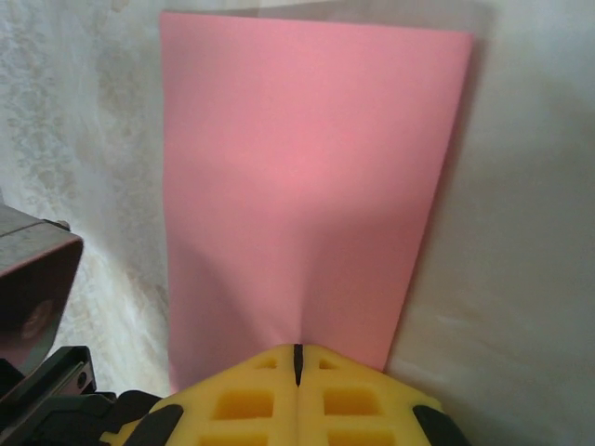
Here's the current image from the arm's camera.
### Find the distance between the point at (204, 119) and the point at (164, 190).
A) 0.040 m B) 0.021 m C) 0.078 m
A

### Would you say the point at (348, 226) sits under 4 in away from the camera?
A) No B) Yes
B

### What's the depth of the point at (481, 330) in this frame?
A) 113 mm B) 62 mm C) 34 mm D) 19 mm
B

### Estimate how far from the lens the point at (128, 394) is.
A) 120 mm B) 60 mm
A

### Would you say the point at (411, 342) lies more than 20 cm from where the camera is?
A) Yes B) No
B

